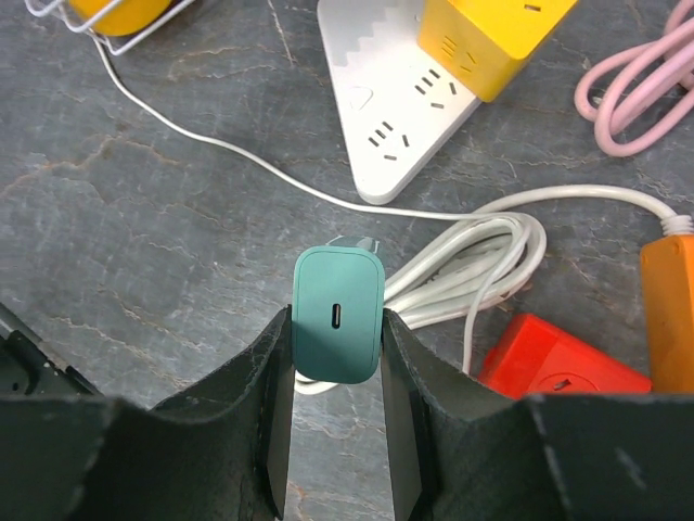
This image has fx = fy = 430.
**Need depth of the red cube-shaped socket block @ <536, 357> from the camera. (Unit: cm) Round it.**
Close to 20 centimetres.

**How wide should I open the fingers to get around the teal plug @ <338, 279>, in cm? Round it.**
About 3 centimetres across.

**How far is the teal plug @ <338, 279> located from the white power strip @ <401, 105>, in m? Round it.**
The distance is about 0.17 metres.

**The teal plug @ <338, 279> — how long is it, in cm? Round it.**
I make the teal plug @ <338, 279> about 4 centimetres.

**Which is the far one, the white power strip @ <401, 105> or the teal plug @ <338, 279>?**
Probably the white power strip.

